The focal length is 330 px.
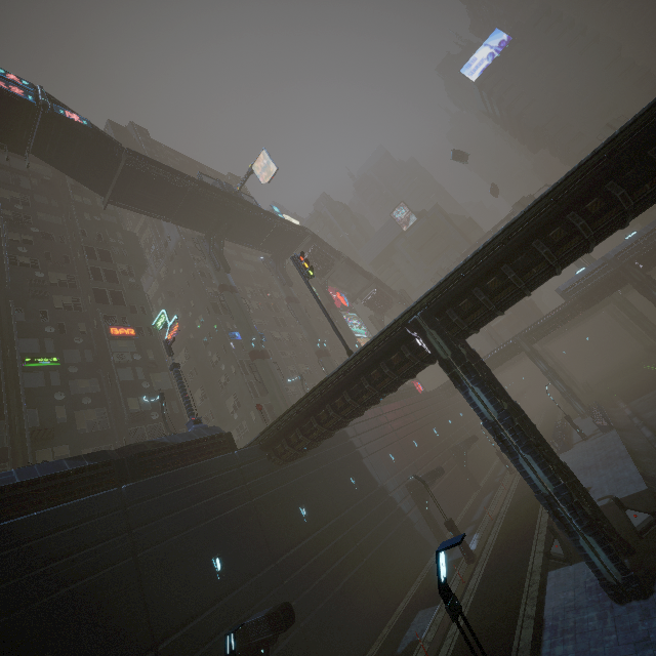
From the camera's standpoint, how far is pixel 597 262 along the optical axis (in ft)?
126

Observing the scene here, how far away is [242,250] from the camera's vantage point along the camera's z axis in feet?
193

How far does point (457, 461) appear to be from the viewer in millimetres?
36875

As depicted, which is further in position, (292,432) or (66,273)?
(66,273)

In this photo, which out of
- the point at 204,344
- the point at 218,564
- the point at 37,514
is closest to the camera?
the point at 37,514

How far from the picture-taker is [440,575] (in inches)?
234

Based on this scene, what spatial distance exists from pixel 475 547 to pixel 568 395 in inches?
1170

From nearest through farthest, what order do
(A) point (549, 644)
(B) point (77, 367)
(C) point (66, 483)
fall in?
(A) point (549, 644), (C) point (66, 483), (B) point (77, 367)

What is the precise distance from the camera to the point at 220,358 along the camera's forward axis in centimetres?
3928

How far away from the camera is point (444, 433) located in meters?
40.5

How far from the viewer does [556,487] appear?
11922 mm

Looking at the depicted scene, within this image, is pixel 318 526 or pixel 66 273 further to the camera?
pixel 66 273

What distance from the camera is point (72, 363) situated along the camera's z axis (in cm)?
2730

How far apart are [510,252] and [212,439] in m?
18.1

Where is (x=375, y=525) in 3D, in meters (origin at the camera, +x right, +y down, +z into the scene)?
(3.36, 13.89, 23.09)

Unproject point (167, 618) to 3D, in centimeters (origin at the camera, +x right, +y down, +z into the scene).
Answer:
(-622, 1126, 1271)

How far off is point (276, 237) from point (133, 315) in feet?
65.8

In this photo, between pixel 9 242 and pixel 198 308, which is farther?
pixel 198 308

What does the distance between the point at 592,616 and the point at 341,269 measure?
47.2 metres

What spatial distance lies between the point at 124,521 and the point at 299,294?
49.0 meters

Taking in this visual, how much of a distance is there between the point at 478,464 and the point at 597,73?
7281cm

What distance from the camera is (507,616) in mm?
13398

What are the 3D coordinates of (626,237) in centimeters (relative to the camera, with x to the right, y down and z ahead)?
(3459, -1050, 3797)
